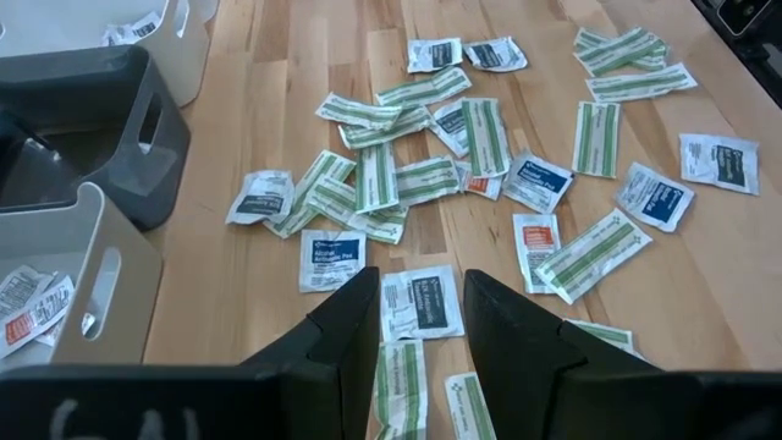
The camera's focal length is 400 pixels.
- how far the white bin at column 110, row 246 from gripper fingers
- Roughly 23.4 centimeters.
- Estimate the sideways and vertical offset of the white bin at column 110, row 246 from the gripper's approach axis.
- 19.0 centimeters left; 4.3 centimeters down.
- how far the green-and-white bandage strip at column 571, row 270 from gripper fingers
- Roughly 20.9 centimeters.
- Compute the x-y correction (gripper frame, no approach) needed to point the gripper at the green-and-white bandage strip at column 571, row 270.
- 11.6 centimeters right; 7.3 centimeters down.
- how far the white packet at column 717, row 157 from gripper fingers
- Roughly 34.2 centimeters.
